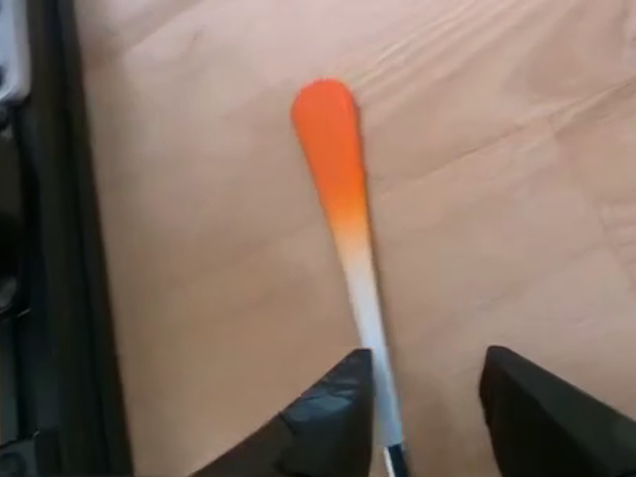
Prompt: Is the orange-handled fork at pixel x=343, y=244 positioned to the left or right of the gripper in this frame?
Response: left

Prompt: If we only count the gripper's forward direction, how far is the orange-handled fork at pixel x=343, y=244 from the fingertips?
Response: about 0.7 inches

